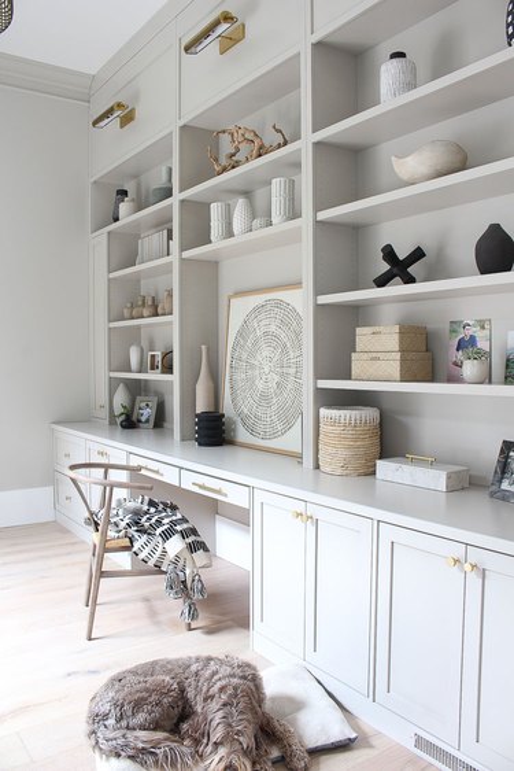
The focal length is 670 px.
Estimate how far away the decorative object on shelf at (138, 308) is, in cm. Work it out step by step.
Opposite edges: (139, 295), (136, 318)
Physical size: about 17.0 cm
Apparent size = sqrt((139 - 136)^2 + (318 - 295)^2) = 23 px
Distance = focal length * physical size / apparent size = 670 * 17.0 / 23 = 495.2 cm
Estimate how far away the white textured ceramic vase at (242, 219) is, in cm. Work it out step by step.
Opposite edges: (243, 197), (242, 235)
Physical size: about 19.7 cm
Apparent size = sqrt((243 - 242)^2 + (235 - 197)^2) = 38 px
Distance = focal length * physical size / apparent size = 670 * 19.7 / 38 = 347.3 cm
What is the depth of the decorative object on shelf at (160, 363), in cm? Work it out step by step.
Opposite edges: (147, 362), (172, 362)
Physical size: about 17.5 cm
Apparent size = 172 - 147 = 25 px
Distance = focal length * physical size / apparent size = 670 * 17.5 / 25 = 469.0 cm
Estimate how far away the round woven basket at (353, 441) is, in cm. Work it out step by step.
Opposite edges: (349, 406), (349, 476)
Physical size: about 28.3 cm
Apparent size = 476 - 406 = 70 px
Distance = focal length * physical size / apparent size = 670 * 28.3 / 70 = 270.9 cm
